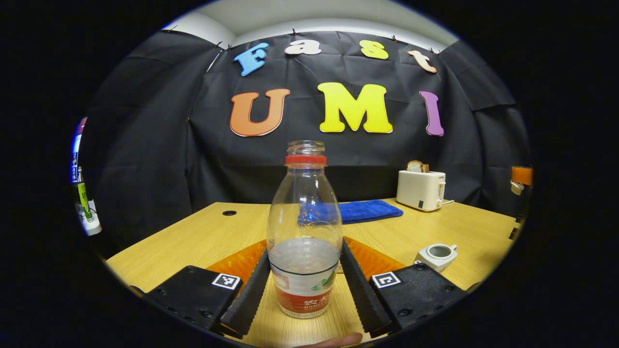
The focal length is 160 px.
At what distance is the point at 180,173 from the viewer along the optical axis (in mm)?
540

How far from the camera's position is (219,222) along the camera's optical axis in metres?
0.389

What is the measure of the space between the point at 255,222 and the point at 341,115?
0.590 m

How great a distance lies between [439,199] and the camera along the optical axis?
0.411 meters

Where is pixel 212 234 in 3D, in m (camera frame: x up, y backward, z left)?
(-0.167, -0.304, 0.243)

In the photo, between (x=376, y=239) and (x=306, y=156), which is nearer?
(x=306, y=156)

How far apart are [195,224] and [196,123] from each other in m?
0.574

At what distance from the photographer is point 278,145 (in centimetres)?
63.0

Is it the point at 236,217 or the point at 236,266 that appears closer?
the point at 236,266

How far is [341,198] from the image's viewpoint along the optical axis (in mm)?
667

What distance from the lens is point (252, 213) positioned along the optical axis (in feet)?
1.644

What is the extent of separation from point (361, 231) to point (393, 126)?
0.570m

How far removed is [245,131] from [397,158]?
0.709m

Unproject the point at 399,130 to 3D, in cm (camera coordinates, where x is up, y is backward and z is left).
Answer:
(24.9, -61.3, -43.3)

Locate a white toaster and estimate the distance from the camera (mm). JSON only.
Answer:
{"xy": [420, 190], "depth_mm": 458}

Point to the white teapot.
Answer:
(436, 254)

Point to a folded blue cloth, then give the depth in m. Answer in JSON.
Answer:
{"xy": [369, 211], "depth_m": 0.445}

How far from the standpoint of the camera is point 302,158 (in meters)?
0.101

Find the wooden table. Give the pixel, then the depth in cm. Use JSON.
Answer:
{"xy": [193, 241], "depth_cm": 24.7}

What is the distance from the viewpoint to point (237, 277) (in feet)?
0.221

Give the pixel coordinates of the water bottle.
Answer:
[305,232]

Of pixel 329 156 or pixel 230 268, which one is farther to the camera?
pixel 329 156
